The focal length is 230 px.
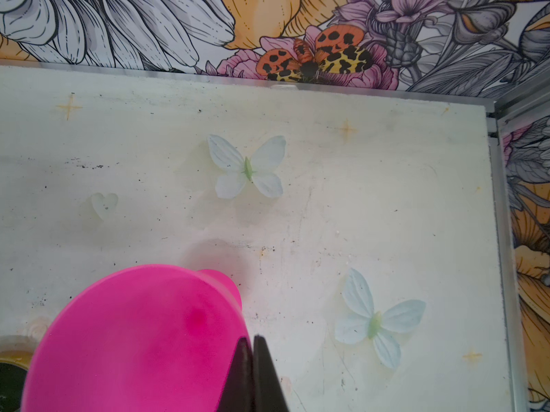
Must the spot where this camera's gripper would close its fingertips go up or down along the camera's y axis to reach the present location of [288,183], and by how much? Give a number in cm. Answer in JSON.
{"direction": "up", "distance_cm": 8.1}

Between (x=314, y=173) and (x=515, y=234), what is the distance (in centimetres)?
33.0

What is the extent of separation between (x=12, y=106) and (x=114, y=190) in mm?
179

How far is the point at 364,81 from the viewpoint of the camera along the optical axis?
365 millimetres

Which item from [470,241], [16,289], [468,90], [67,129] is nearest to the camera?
[16,289]

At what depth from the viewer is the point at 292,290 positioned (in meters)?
0.285

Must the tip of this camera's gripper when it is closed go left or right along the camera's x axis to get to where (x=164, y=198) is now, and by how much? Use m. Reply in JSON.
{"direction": "left", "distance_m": 0.132}

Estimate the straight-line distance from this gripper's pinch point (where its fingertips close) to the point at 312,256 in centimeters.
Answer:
21.3

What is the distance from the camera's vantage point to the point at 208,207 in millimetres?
289

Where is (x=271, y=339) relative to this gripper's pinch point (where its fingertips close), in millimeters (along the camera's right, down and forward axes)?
(5, 95, 180)

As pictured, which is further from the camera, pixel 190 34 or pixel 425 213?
pixel 425 213

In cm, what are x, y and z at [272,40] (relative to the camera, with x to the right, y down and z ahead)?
(-0.6, -18.9, 29.4)

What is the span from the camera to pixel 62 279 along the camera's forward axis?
248mm

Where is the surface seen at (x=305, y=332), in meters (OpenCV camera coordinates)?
(0.035, 0.144, 0.278)

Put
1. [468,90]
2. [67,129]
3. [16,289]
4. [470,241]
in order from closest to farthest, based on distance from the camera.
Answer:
1. [16,289]
2. [67,129]
3. [470,241]
4. [468,90]

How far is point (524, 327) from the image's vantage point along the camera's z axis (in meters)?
0.366

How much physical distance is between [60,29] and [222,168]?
25.2 cm

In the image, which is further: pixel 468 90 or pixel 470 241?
pixel 468 90

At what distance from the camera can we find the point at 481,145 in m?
0.359

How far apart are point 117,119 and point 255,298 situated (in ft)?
0.935

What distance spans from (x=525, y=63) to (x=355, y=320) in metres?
0.373

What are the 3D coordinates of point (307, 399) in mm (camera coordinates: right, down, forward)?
(37, 211, 264)

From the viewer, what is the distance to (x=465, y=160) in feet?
1.153

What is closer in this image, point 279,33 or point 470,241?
point 279,33

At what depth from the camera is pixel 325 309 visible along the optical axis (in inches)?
11.27

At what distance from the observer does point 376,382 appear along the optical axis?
279 millimetres

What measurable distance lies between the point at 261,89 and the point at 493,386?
45.7 centimetres
